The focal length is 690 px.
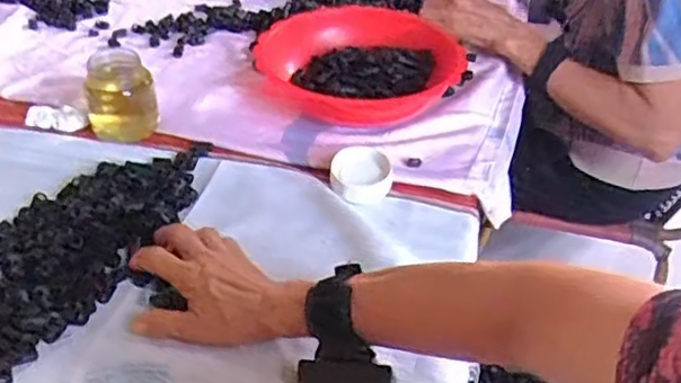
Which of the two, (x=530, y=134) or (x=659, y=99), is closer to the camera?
(x=659, y=99)

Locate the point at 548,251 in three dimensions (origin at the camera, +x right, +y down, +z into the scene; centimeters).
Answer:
(37.8, 10.9, 126.7)

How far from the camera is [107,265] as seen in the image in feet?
1.981

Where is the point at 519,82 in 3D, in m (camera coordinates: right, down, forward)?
(0.239, -0.146, 0.920)

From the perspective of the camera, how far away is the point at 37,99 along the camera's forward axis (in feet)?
2.634

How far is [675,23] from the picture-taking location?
0.788m

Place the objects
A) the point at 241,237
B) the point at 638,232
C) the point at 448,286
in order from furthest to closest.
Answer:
the point at 638,232
the point at 241,237
the point at 448,286

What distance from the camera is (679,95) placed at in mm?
837

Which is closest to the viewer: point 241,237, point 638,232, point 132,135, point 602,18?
point 241,237

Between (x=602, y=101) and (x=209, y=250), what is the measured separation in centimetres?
53.3

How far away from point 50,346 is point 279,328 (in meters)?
0.181

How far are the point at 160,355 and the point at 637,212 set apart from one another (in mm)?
742

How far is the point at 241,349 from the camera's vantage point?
53.9 cm

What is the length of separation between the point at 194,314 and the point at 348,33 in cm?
45.8

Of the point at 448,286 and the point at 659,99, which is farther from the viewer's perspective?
the point at 659,99

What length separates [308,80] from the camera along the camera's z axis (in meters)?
0.828

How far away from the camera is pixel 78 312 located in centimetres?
57.0

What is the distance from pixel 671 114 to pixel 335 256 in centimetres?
48.5

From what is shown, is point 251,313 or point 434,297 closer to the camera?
point 434,297

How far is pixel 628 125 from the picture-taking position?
857mm

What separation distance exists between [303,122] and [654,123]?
43.6 cm

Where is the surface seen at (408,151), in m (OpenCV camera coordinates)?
(0.075, -0.044, 0.759)

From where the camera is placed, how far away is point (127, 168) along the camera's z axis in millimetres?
695
